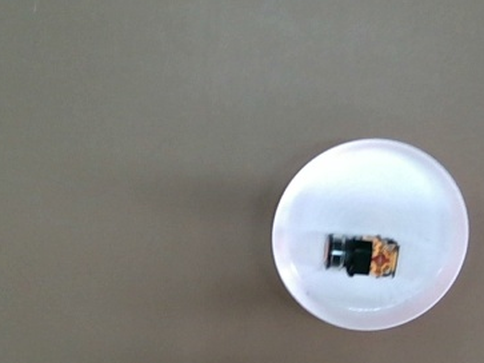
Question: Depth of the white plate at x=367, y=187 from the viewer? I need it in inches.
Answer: 18.9 in.

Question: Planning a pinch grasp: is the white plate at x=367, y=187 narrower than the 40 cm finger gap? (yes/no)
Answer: Yes.

